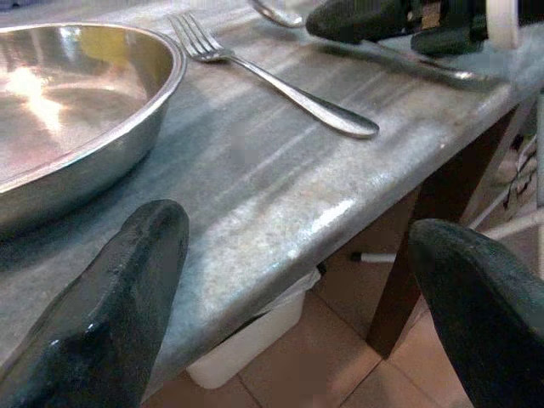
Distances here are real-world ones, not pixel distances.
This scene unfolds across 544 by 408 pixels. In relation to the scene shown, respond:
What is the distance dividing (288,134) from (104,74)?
0.10 metres

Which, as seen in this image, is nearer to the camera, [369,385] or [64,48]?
[64,48]

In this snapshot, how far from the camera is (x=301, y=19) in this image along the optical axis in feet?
0.79

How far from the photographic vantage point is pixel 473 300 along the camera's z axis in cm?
7.0

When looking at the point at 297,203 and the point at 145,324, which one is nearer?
the point at 145,324

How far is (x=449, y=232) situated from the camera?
0.278ft

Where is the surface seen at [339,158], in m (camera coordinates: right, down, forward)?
(0.024, -0.017, 0.133)

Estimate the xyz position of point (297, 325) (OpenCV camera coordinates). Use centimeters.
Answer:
(4.7, 30.4, 85.1)

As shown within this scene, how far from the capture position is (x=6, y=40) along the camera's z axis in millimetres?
169

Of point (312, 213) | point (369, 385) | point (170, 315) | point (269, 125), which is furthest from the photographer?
point (369, 385)

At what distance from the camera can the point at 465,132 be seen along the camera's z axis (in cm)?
14.9

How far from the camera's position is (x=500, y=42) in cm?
15.8

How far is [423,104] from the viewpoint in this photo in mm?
157

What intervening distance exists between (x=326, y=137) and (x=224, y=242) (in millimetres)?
66

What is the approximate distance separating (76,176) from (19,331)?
0.04m

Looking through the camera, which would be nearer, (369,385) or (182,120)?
(182,120)

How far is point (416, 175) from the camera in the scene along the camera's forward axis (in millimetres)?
135

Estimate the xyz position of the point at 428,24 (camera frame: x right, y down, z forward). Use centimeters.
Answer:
(7.7, -9.1, 17.6)

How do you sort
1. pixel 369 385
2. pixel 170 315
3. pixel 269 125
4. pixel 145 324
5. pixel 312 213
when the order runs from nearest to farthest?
pixel 145 324, pixel 170 315, pixel 312 213, pixel 269 125, pixel 369 385

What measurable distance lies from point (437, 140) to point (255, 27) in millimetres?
160

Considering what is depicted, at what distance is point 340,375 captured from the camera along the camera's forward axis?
2.514 feet

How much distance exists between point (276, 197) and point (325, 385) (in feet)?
2.48

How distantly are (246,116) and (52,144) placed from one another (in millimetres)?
87
